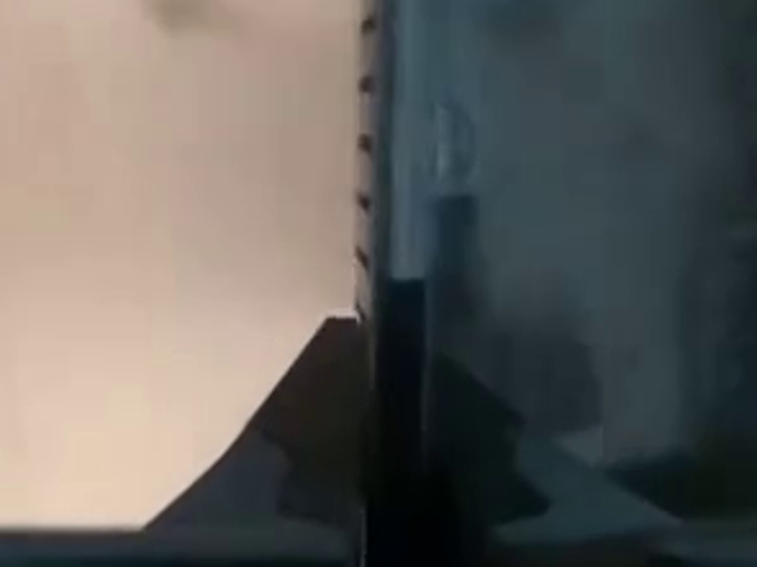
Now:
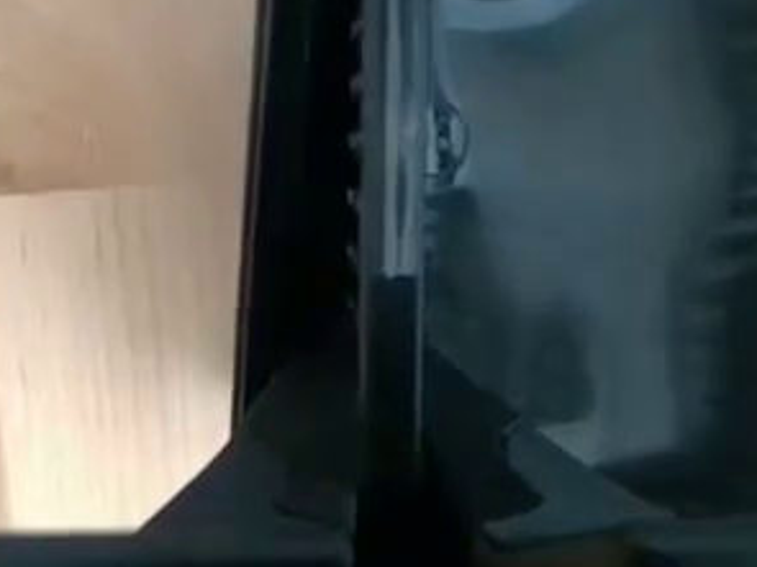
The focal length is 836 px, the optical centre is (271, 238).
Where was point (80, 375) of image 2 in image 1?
out of view
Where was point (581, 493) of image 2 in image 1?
on the gripper
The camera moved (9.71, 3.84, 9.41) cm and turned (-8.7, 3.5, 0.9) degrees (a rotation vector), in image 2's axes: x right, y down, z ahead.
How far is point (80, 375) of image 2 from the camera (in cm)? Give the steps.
In image 1: out of view, so can't triangulate
Estimated depth ≈ 15.3 cm
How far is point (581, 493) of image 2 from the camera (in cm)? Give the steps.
In image 1: it moves with the camera, so can't triangulate
Estimated depth ≈ 6.5 cm
